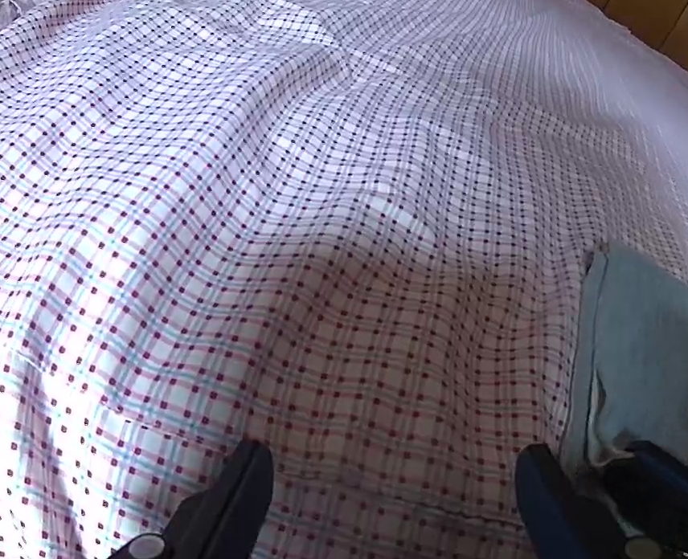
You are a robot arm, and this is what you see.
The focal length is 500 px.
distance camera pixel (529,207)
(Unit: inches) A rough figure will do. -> Maybe 10 inches.
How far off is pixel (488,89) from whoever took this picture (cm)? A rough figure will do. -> Approximately 34 centimetres.
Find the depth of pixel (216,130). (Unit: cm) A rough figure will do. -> Around 21 centimetres.
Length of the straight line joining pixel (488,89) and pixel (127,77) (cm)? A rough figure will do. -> About 25 centimetres apart.
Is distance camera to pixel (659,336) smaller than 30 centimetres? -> Yes.
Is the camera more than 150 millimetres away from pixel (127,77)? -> Yes.
